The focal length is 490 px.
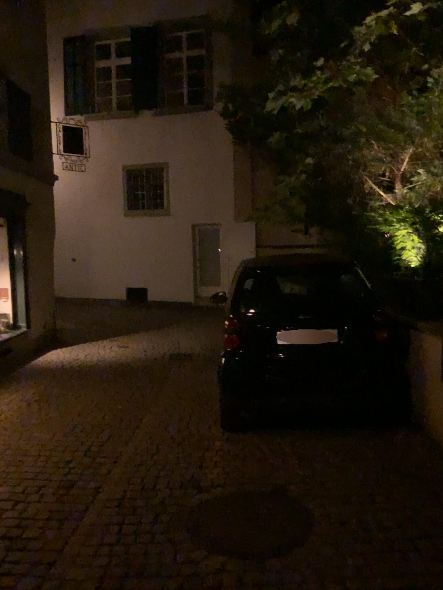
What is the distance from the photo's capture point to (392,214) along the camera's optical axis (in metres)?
4.51

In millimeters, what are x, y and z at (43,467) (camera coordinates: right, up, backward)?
(-1320, -1341, -3668)

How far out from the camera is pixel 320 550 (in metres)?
2.55

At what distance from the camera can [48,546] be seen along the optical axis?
2695 mm

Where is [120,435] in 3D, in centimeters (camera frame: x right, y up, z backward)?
(-88, -129, -430)

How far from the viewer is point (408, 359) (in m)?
4.48

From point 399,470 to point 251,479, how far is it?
3.34ft

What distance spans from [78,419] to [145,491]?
1664 millimetres

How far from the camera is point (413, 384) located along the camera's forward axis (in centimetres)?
434

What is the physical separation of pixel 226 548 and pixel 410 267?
3.06 meters

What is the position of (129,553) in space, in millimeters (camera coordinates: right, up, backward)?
(-485, -1409, -2611)

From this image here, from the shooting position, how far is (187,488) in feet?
10.8

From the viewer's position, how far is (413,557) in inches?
96.3

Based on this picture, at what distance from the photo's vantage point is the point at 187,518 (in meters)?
2.92

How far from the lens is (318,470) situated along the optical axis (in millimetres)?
3455
